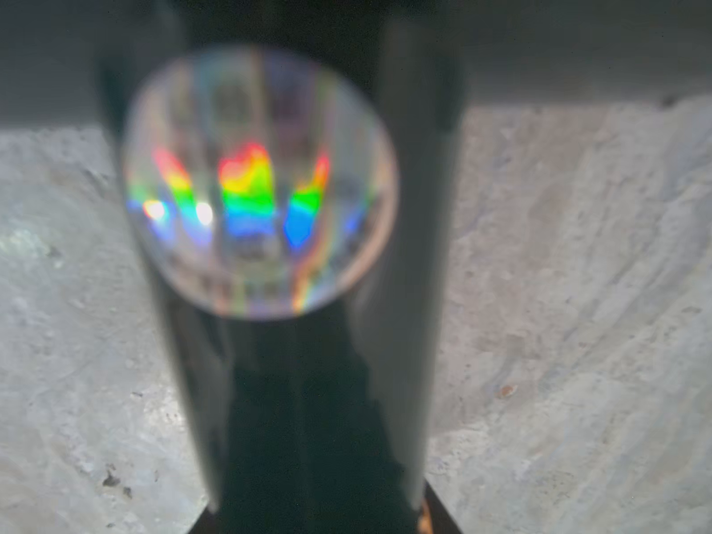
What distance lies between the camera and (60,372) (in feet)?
0.247

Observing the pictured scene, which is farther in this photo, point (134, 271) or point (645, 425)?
point (645, 425)

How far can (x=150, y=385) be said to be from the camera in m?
0.081

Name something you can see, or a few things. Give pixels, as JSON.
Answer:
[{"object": "blurred handle", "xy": [305, 417]}]

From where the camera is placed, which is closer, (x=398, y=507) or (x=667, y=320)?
(x=398, y=507)

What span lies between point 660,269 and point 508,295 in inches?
1.68

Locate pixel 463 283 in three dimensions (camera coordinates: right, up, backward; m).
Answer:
(0.029, -0.005, -0.086)

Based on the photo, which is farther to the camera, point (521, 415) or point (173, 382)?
point (521, 415)

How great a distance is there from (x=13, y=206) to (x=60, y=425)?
0.204 ft

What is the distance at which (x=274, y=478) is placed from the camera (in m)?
0.076

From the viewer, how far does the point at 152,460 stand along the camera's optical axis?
88 millimetres

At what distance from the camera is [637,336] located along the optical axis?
3.94 inches

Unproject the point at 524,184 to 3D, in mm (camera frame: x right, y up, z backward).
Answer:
(41, 19, -81)

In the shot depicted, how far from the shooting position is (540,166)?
8.0 centimetres

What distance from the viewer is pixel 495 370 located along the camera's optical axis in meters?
0.096

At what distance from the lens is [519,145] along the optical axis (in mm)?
78

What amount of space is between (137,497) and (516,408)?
0.131 metres

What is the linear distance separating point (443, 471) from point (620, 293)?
0.075 metres
